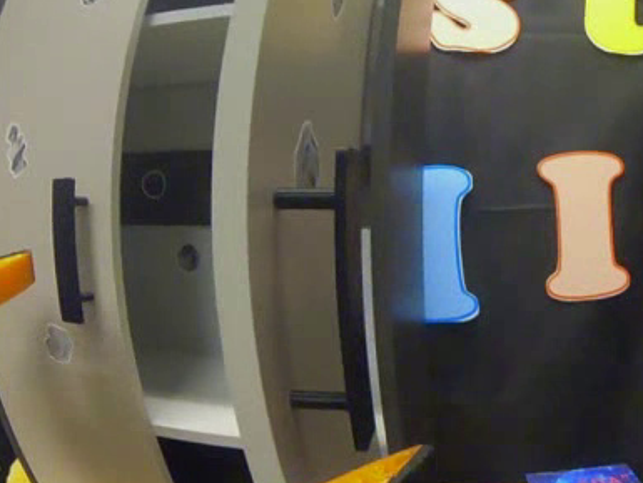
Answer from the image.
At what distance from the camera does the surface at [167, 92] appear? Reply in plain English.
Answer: Maybe 79.7 cm.
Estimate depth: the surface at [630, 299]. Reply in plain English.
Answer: It's roughly 86.0 cm from the lens.
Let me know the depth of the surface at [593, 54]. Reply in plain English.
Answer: I'd say 87.8 cm.
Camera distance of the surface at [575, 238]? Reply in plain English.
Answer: Maybe 89.2 cm.
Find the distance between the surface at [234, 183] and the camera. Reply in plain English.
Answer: Close to 19.5 cm.
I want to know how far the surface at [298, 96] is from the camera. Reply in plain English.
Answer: The camera is 24.6 cm from the surface at [298, 96].
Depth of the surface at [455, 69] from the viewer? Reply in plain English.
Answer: Around 95.0 cm.
